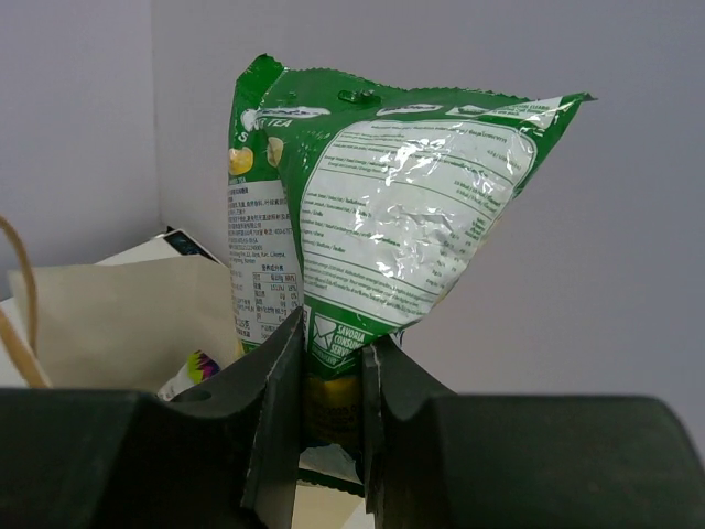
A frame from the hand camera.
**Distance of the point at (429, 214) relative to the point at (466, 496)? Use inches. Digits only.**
3.4

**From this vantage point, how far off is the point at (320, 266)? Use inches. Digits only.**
4.4

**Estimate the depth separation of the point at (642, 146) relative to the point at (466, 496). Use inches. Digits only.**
10.7

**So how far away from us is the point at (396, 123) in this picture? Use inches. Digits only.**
5.0

